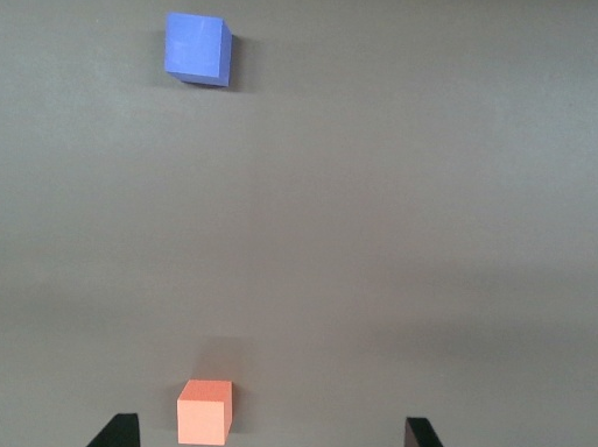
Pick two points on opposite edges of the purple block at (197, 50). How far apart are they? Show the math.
Actual span ≈ 6.8 cm
Endpoints: (196, 82), (200, 15)
Span in pixels = √((200 - 196)² + (82 - 15)²) = 67 px
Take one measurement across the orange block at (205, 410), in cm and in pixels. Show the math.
Actual span ≈ 8.4 cm
Endpoints: (205, 380), (205, 445)
Span in pixels = 445 - 380 = 65 px
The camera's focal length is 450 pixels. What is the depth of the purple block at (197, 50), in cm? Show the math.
Distance = focal length × actual span / span in pixels = 450 × 6.8 / 67 = 45.7 cm
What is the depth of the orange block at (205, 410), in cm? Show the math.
Distance = focal length × actual span / span in pixels = 450 × 8.4 / 65 = 58.2 cm
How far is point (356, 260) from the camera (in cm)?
59.2
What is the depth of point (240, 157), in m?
0.565
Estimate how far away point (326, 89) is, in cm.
54.7
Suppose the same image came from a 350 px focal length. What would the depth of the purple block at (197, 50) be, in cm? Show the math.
Distance = focal length × actual span / span in pixels = 350 × 6.8 / 67 = 35.5 cm
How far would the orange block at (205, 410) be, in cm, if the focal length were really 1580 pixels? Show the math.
Distance = focal length × actual span / span in pixels = 1580 × 8.4 / 65 = 204.2 cm
